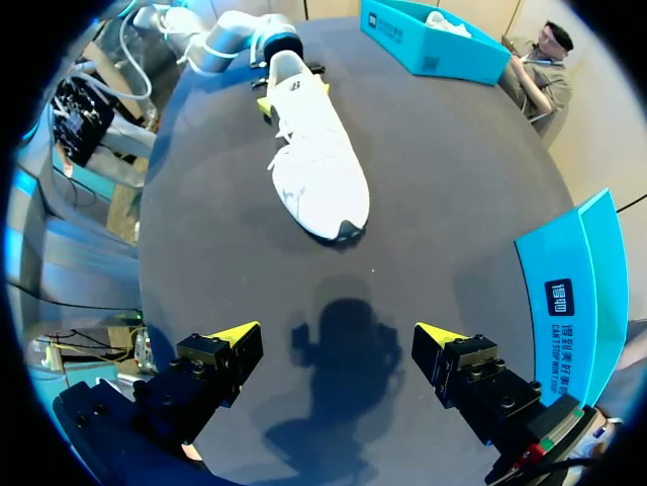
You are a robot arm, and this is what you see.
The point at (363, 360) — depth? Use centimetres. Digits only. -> 23.3
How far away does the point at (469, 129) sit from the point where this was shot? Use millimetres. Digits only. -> 306
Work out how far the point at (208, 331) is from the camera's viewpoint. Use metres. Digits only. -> 0.242
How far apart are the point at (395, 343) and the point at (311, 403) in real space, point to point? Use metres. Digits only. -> 0.135
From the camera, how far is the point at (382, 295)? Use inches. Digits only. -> 9.8
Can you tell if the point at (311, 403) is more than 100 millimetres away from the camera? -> Yes
